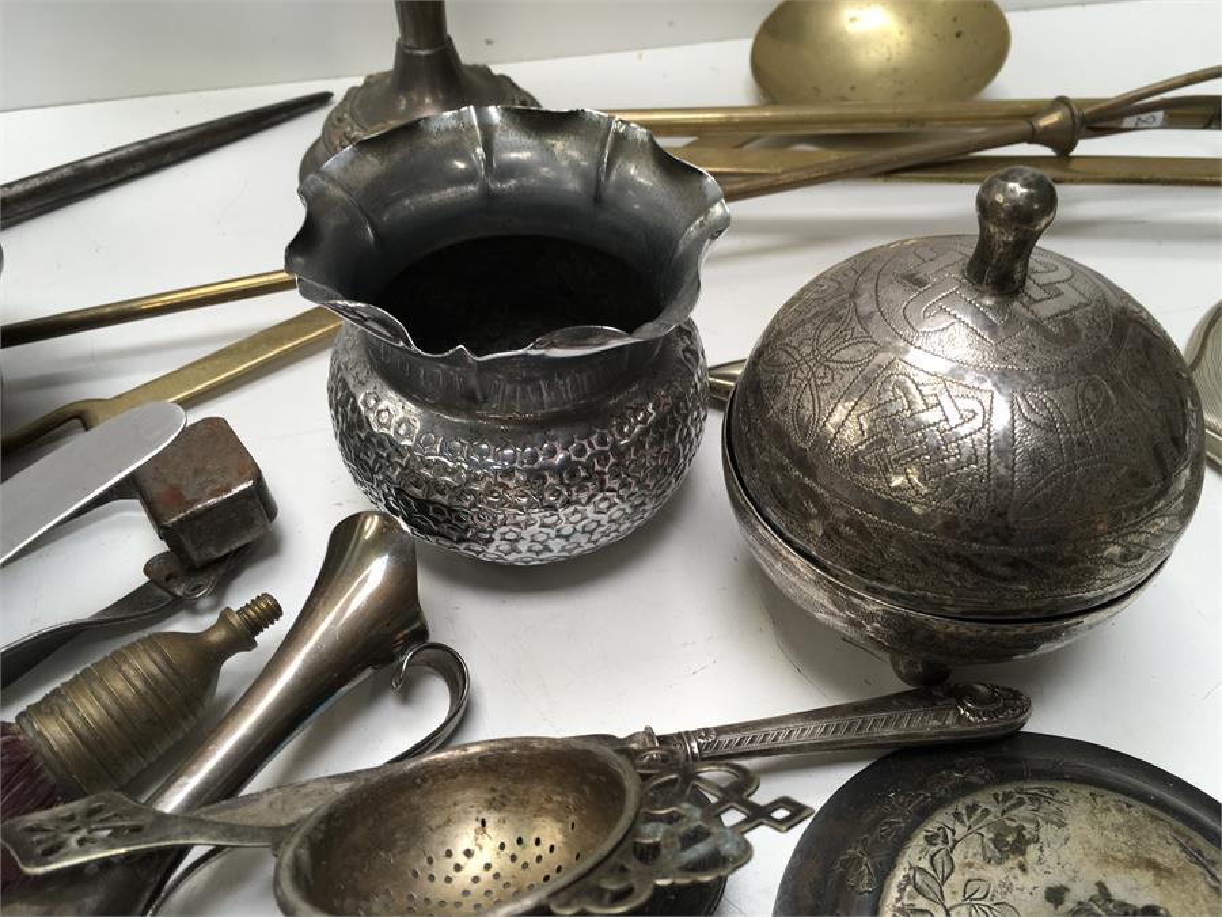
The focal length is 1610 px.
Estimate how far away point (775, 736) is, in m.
0.38
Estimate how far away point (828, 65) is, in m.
0.61
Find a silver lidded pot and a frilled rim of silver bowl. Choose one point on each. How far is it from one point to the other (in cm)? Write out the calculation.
Silver lidded pot: at (963, 442), depth: about 34.3 cm
Frilled rim of silver bowl: at (505, 200), depth: about 41.6 cm
Difference across the image: about 12.1 cm
Depth difference = 41.6 - 34.3 = 7.3 cm
Straight-line distance = sqrt(difference across the image^2 + depth difference^2) = sqrt(12.1^2 + 7.3^2) = 14.1 cm
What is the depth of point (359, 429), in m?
0.39
